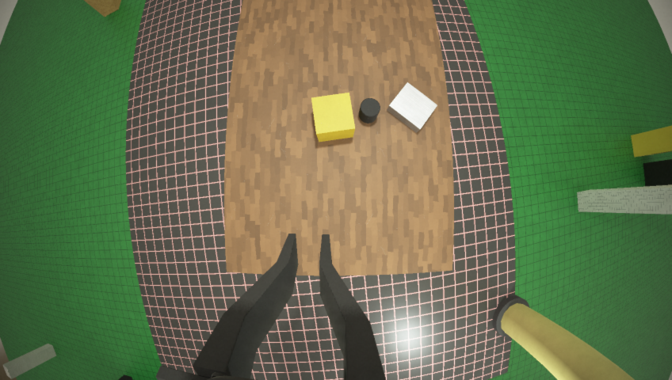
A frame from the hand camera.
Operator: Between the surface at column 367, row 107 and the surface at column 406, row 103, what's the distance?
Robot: 7.7 cm
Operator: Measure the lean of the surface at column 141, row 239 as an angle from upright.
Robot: 90°
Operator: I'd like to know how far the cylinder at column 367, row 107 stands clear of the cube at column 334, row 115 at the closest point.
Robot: 1.6 cm
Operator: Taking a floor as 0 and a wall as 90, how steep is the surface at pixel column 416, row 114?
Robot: 0°
